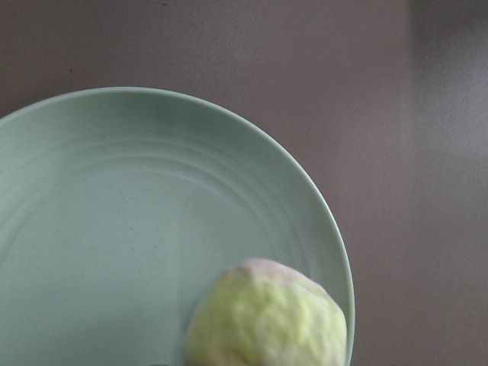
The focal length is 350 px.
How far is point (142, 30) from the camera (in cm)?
21.4
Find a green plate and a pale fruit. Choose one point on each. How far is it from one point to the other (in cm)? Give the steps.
Green plate: pixel (138, 191), depth ≈ 19.9 cm
Pale fruit: pixel (263, 314), depth ≈ 16.3 cm
Offset across the image ≈ 8.9 cm
Depth offset = 19.9 − 16.3 = 3.6 cm
Total distance = √(offset across the image² + depth offset²) = √(8.9² + 3.6²) = 9.6 cm
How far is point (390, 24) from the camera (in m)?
0.246
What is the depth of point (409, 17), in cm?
25.0
